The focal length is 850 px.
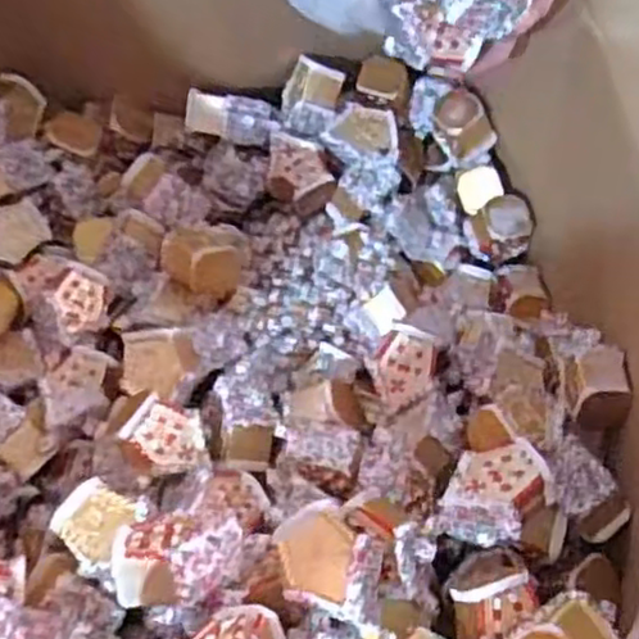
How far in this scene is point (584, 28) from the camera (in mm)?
772

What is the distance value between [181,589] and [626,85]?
53.6cm

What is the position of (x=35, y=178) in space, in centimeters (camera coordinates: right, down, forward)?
(-30.3, -14.9, 97.2)

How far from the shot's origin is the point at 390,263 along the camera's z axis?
902 millimetres

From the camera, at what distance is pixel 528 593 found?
22.79 inches

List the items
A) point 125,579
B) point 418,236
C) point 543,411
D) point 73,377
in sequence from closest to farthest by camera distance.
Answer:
point 125,579 < point 543,411 < point 73,377 < point 418,236

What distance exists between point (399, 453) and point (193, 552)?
191mm

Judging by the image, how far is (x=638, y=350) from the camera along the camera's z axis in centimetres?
69.9

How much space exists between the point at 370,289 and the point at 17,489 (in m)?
0.382

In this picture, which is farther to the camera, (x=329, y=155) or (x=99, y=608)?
(x=329, y=155)

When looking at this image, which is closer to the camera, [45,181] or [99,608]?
[99,608]

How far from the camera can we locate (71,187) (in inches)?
39.05

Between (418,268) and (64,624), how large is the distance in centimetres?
53.4

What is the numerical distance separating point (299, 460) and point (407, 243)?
0.356 meters

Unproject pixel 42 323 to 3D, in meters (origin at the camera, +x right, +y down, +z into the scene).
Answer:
(-0.258, 0.006, 0.838)

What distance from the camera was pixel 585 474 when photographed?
0.654 m

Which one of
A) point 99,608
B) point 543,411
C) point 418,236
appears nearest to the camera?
point 99,608

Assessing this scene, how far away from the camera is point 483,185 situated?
957 millimetres

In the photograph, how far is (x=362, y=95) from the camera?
3.364 feet

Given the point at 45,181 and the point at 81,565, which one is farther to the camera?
the point at 45,181

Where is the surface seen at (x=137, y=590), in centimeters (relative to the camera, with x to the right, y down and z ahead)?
(-12.1, 18.3, 57.5)

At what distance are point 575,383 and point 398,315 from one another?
0.633 feet

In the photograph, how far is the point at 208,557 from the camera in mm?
579
